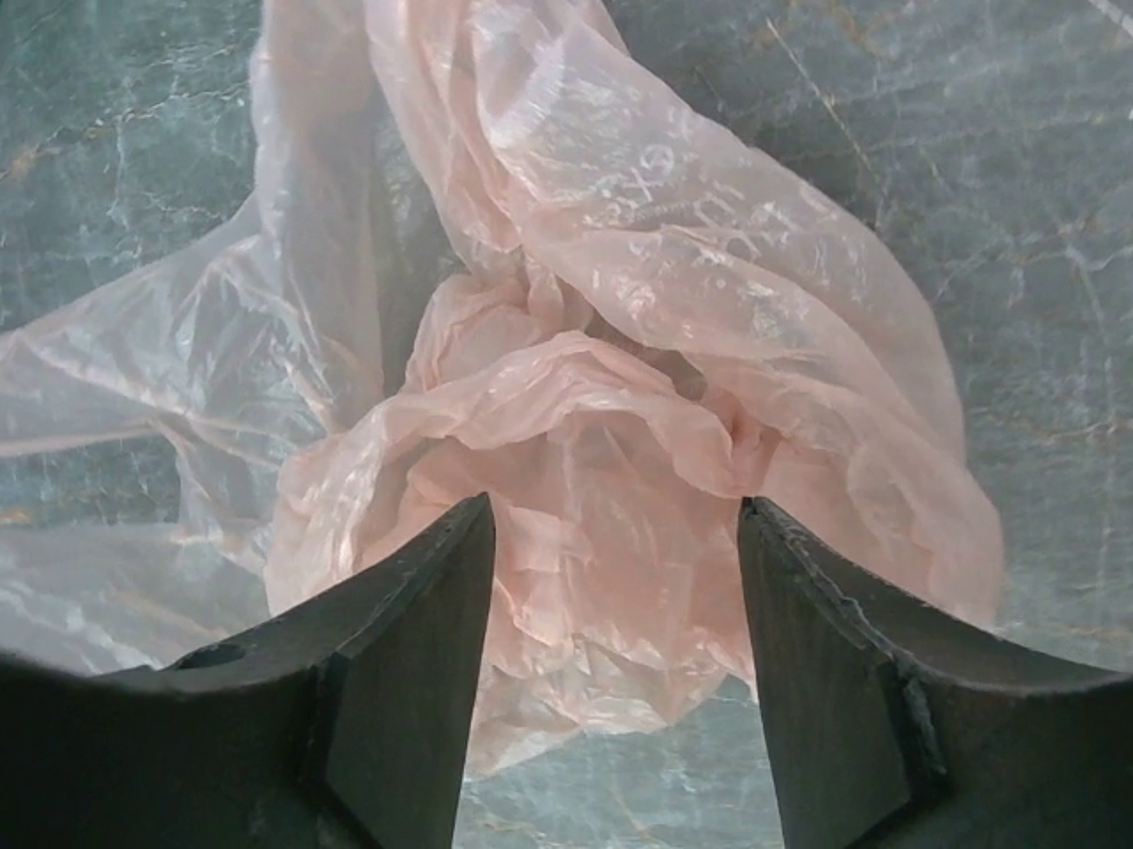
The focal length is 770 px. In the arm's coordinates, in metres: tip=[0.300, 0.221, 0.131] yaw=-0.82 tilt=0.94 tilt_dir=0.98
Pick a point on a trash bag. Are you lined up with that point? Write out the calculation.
Trash bag: pixel (671, 340)
Spot straight below the gripper: (676, 495)
Gap right in the image: about 0.001 m
Gap up in the image: about 0.039 m
Image right, in the arm's axes = (cos(yaw), sin(yaw)) = (cos(-0.82), sin(-0.82)) = (0.682, -0.731)
Image up, in the arm's axes = (-sin(yaw), cos(yaw)) = (0.731, 0.682)
Move = gap right * image right + gap up * image up = 0.001 * (0.682, -0.731) + 0.039 * (0.731, 0.682) = (0.029, 0.026) m
Target = tip + move = (0.300, 0.221) + (0.029, 0.026) = (0.329, 0.247) m
Length of the move = sqrt(0.029^2 + 0.026^2) = 0.039 m
Lined up (within 0.02 m)? 0.039 >= 0.02, so no
